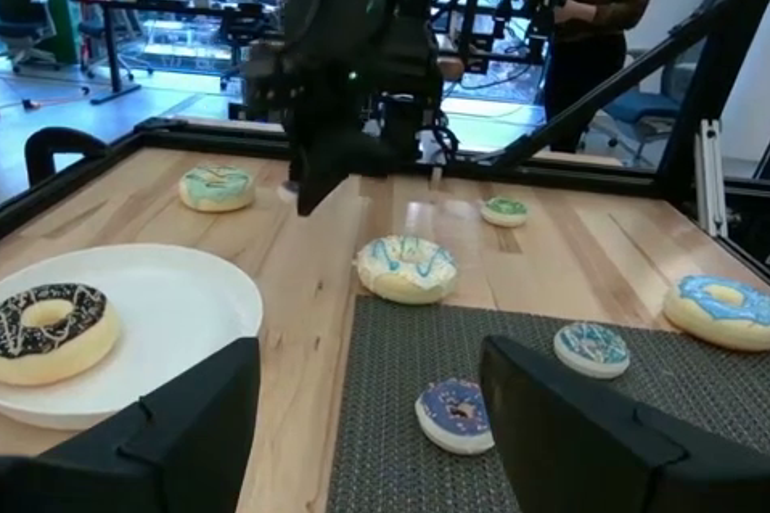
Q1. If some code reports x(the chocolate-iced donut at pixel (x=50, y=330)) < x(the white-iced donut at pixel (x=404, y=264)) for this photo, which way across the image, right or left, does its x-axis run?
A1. Right

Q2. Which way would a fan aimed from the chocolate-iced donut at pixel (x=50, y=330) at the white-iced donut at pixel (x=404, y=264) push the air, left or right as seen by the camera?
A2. Right

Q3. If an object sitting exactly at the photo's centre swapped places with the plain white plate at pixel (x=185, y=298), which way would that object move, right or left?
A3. Left

